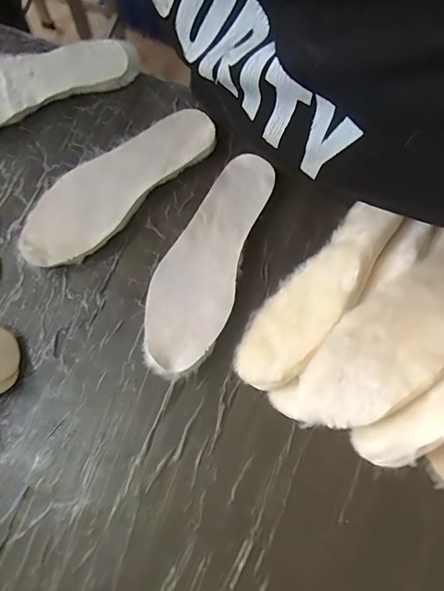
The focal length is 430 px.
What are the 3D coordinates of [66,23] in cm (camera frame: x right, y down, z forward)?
(-54.9, -95.8, 149.9)

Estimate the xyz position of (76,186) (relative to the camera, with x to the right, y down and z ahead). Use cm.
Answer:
(-17.7, -13.3, 51.9)

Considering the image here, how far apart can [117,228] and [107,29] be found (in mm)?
1167

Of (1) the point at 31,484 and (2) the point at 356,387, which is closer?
(2) the point at 356,387

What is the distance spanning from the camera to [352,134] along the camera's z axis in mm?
236

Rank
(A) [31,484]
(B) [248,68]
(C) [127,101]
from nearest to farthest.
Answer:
1. (B) [248,68]
2. (A) [31,484]
3. (C) [127,101]

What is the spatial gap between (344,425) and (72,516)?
0.971 ft

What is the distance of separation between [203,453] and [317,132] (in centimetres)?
34.9

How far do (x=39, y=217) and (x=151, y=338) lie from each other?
0.668ft

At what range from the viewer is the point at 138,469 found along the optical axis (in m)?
0.455

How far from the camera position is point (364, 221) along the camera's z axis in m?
0.476

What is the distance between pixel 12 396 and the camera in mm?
469

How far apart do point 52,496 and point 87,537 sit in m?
0.055

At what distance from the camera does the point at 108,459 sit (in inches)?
18.10

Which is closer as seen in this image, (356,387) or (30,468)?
(356,387)

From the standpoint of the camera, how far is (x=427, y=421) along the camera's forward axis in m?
0.346

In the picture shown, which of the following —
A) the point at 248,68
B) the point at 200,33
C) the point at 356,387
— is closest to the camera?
the point at 248,68

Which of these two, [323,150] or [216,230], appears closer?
[323,150]

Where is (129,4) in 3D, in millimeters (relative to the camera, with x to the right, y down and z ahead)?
(-281, -881, 1286)

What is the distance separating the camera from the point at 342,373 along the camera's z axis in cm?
39.3

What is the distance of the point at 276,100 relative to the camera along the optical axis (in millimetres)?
269

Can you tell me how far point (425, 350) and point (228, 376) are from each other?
0.207 m

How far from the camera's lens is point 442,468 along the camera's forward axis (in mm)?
396
